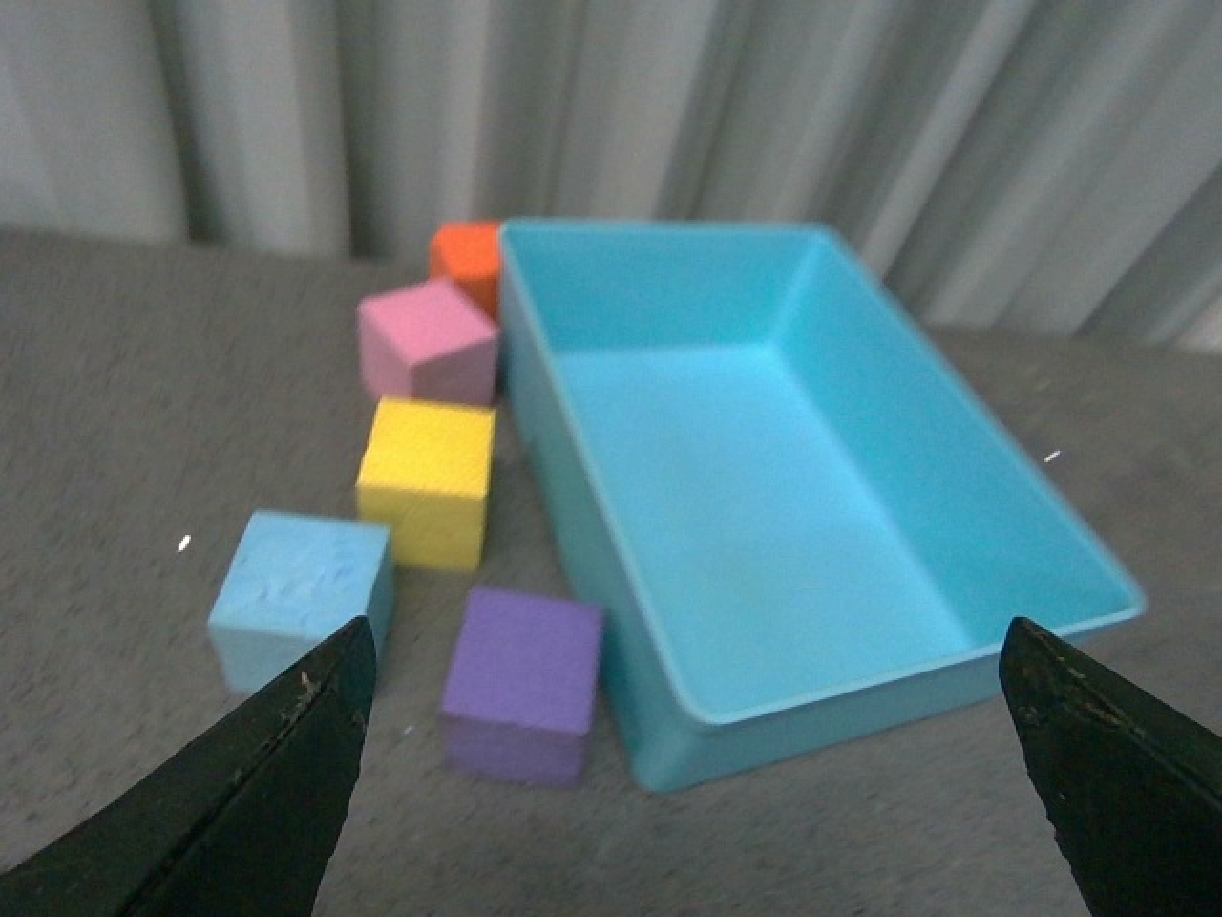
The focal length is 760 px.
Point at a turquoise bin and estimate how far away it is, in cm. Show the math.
Location: (808, 533)
Edge pixels: (552, 524), (965, 386)
Size in the image = √((965 - 552)² + (524 - 386)²) = 435 px
Real size ≈ 24.6 cm
Depth = focal length × real size / size in the image = 760 × 24.6 / 435 = 43.0 cm
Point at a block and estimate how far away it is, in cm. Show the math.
Location: (524, 667)
Edge pixels: (505, 778), (537, 597)
Size in the image = √((537 - 505)² + (778 - 597)²) = 184 px
Real size ≈ 7.6 cm
Depth = focal length × real size / size in the image = 760 × 7.6 / 184 = 31.4 cm
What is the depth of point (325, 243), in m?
0.566
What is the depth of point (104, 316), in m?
0.476
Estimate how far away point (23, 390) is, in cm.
42.2
